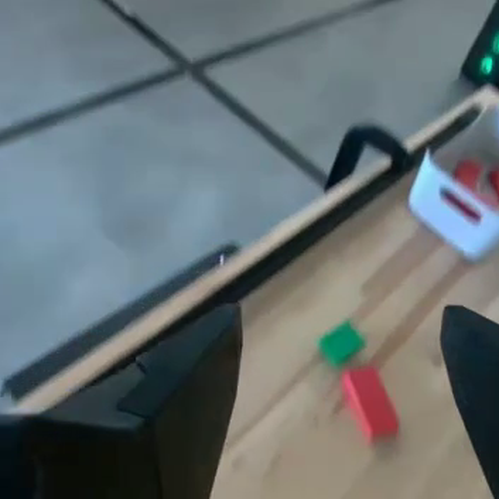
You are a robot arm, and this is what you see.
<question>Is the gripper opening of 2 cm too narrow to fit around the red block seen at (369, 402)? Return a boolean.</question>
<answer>True</answer>
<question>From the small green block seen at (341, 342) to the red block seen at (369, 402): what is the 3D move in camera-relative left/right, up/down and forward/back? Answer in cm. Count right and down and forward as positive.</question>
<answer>(+2, +5, -2)</answer>
